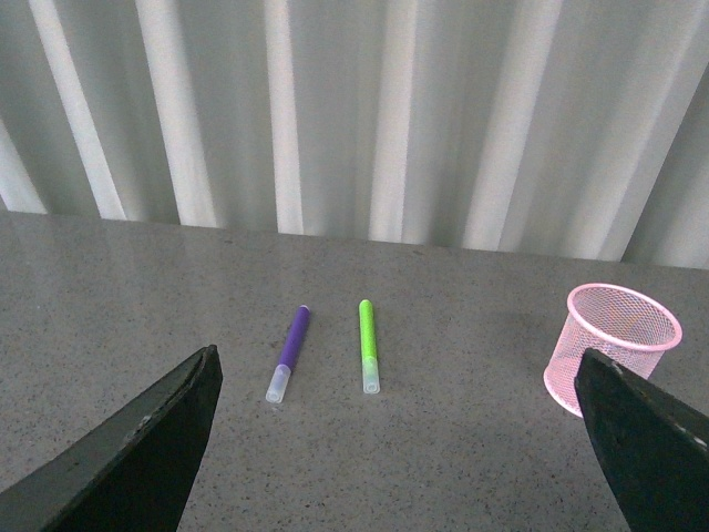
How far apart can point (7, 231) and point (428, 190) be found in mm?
634

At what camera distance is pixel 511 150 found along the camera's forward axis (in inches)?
23.08

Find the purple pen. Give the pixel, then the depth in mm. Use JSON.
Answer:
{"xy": [289, 350], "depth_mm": 453}

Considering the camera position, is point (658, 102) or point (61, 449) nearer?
point (61, 449)

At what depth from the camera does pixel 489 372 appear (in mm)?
453

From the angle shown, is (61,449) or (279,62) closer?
(61,449)

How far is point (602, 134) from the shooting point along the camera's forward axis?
60.0cm

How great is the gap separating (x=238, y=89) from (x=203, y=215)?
197mm

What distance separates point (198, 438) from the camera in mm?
89

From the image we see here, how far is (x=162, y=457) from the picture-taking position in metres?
0.075

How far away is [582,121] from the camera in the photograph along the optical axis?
60.4 cm

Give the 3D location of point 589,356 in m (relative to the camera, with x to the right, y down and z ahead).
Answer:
(0.052, 0.018, 0.097)

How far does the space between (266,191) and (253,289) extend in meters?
0.201

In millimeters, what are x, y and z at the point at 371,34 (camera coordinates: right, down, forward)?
(21, -300, 554)

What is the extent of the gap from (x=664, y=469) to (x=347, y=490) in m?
0.299

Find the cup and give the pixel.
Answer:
(609, 349)

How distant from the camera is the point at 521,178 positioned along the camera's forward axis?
61.6 cm

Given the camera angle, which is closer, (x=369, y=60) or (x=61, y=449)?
(x=61, y=449)

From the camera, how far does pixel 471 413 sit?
1.330ft
